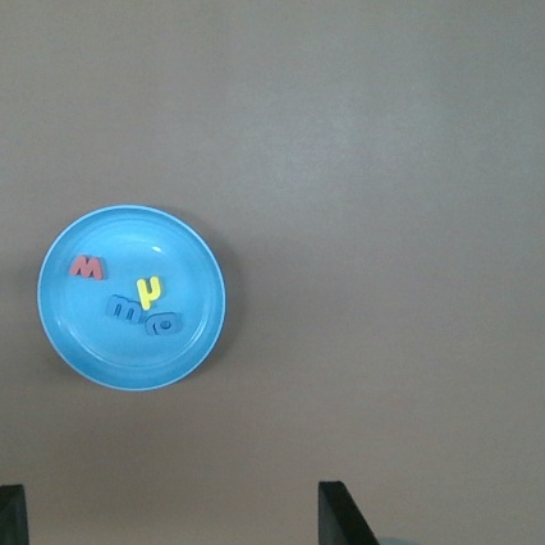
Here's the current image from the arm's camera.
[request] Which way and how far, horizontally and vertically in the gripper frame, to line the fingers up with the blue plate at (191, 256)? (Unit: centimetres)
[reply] 0.1 cm left / 7.3 cm up
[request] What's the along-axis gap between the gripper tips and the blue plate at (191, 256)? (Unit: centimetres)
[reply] Around 36.7 cm
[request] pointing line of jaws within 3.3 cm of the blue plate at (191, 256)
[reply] No
